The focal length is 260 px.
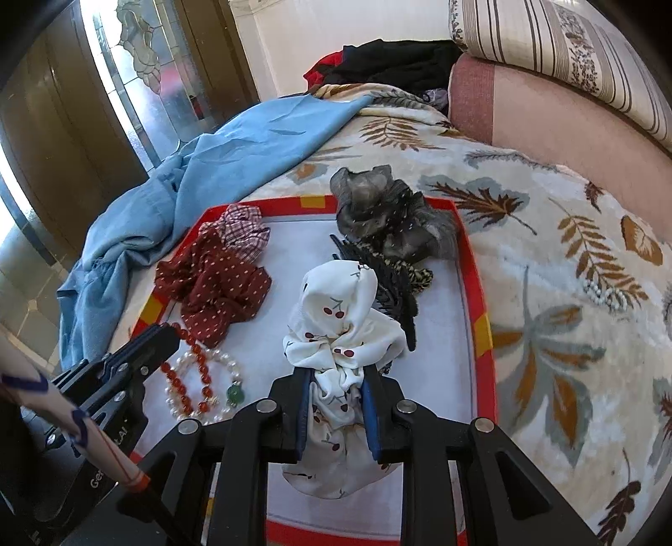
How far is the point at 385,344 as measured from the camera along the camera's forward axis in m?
0.100

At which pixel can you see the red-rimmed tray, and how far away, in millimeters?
[479, 302], 149 millimeters

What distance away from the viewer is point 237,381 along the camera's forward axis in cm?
15.6

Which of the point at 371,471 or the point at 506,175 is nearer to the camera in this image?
the point at 371,471

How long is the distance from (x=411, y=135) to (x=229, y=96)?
0.897m

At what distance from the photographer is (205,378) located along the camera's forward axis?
16.2 cm

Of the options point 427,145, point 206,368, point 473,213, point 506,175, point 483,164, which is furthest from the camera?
point 427,145

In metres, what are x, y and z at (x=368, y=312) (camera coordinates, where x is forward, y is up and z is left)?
(0.101, -0.009, -0.015)

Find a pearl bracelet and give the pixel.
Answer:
[229,369]

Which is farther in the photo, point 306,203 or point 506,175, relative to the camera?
point 506,175

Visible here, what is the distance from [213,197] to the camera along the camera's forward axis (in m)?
0.311

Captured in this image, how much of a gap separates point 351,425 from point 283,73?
4.145ft

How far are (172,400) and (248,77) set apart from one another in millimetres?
1213

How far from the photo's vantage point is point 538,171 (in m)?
0.286

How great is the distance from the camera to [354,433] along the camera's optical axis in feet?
0.316

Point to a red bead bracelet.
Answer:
[189, 378]

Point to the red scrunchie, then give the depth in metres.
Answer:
(214,290), 0.171 metres

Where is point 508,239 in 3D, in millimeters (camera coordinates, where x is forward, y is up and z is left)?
(207, 50, -174)

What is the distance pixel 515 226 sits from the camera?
216 millimetres

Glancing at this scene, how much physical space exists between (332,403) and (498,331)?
0.141 metres

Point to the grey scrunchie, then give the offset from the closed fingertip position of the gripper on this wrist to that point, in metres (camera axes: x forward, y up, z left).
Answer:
(390,218), offset (0.047, 0.087, -0.041)

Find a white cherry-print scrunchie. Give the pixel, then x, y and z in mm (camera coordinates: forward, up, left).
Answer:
(338, 319), at (100, -12, -3)

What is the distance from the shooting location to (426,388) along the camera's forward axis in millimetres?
142
